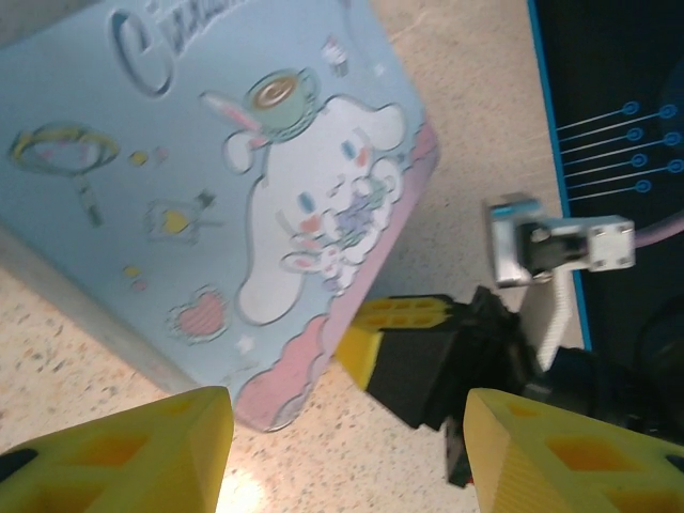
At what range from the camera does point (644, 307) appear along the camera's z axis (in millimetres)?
596

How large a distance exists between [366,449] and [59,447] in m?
0.231

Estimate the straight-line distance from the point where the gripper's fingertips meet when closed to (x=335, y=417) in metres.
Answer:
0.171

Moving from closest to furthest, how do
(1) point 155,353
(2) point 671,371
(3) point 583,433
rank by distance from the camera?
(3) point 583,433 → (1) point 155,353 → (2) point 671,371

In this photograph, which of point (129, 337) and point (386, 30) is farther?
point (386, 30)

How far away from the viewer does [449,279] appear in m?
0.360

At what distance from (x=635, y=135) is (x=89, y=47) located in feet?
2.232

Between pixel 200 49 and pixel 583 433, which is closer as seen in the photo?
pixel 583 433

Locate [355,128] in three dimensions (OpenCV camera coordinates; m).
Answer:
(0.006, -0.054, 0.178)

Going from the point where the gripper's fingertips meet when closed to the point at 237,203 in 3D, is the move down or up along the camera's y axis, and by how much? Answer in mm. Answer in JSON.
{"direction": "up", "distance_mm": 51}

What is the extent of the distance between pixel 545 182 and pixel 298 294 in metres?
0.517

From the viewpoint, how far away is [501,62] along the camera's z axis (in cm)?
49.7

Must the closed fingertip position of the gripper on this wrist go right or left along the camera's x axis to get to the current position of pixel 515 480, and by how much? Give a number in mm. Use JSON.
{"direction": "right", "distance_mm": 27}

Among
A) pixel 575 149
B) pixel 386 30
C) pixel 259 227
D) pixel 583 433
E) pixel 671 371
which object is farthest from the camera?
pixel 575 149

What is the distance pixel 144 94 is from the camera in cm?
11.6

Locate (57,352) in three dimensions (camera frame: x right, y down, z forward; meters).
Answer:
(-0.109, 0.037, 0.157)

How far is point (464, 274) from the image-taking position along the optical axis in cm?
37.9

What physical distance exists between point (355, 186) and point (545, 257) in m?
0.087

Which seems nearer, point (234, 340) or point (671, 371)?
point (234, 340)

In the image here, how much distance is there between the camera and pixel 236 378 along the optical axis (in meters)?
0.129

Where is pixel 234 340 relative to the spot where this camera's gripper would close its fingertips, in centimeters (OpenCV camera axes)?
(-3.5, -0.8, 3.6)

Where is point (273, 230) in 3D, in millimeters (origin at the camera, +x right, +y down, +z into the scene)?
(-23, -9, 142)

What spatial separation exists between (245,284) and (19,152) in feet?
0.218

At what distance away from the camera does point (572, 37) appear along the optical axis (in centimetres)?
61.8

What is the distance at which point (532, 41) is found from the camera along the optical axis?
58.7 centimetres

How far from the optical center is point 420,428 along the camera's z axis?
0.310m

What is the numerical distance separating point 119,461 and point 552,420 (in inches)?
2.99
